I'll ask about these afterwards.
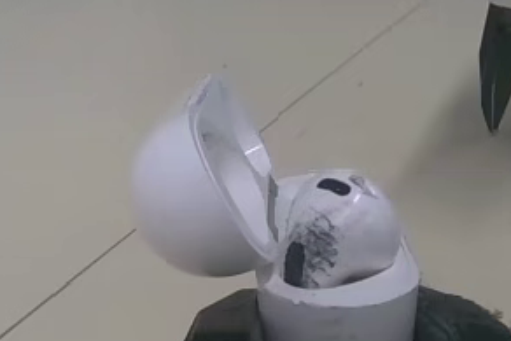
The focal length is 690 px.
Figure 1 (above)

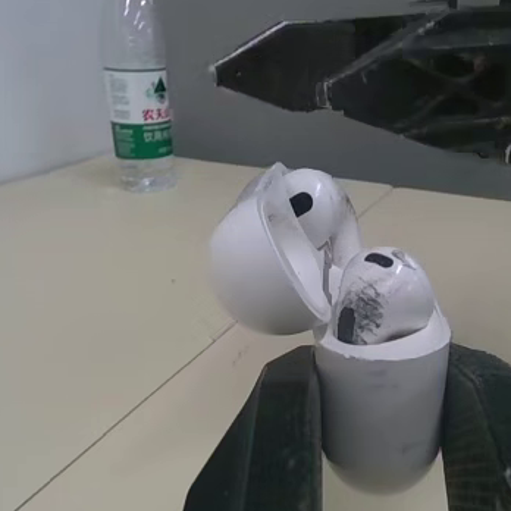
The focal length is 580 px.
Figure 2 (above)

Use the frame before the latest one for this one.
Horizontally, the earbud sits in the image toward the right.
